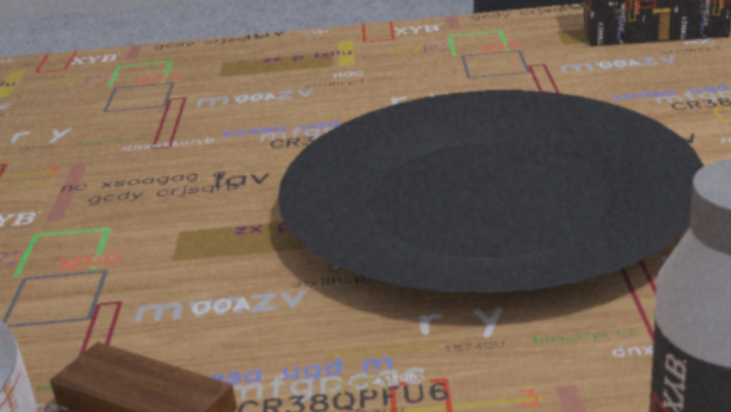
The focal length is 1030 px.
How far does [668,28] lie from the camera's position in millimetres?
619

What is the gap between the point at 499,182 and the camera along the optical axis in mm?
478

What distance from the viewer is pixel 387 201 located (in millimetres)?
472

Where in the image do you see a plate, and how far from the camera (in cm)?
[490, 191], 47.1 cm

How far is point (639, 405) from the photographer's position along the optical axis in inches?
13.44

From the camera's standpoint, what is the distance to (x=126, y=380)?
14.09 inches

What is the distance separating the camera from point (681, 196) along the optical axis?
43.2 cm

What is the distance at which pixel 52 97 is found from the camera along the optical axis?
63.3cm

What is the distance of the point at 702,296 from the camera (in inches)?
10.26

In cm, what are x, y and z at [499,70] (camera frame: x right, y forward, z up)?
(7.9, 60.7, 8.0)

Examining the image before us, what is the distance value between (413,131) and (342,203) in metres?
0.078

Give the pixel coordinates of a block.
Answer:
(144, 395)

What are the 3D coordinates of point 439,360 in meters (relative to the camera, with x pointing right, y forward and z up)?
(0.027, 0.373, -0.056)
